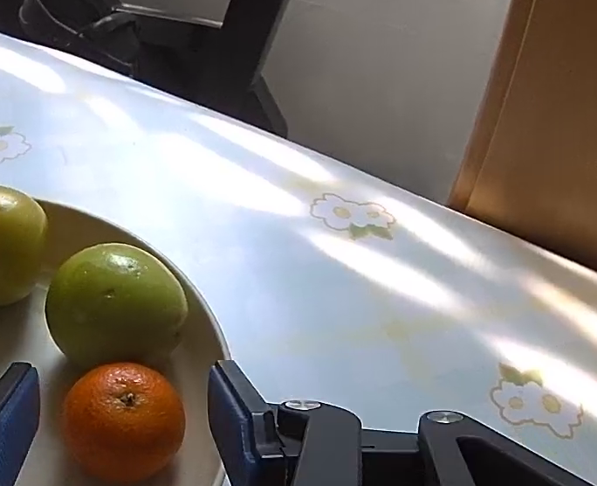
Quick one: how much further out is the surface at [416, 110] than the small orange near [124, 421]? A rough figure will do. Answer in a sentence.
Taking the small orange near [124, 421] as the reference, the surface at [416, 110] is farther away by 86 cm.
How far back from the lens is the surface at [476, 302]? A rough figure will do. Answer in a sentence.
From where the picture was taken, the surface at [476, 302] is about 31 cm away.
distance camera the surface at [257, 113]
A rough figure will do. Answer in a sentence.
The camera is separated from the surface at [257, 113] by 84 cm.
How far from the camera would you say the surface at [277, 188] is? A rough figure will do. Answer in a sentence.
The surface at [277, 188] lies at roughly 35 cm from the camera.
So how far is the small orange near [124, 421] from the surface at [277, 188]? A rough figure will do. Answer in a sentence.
From the small orange near [124, 421] to the surface at [277, 188] it is 19 cm.
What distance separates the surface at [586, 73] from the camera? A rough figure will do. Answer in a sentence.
The camera is separated from the surface at [586, 73] by 34 cm.
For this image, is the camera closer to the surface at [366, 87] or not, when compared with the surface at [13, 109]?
No
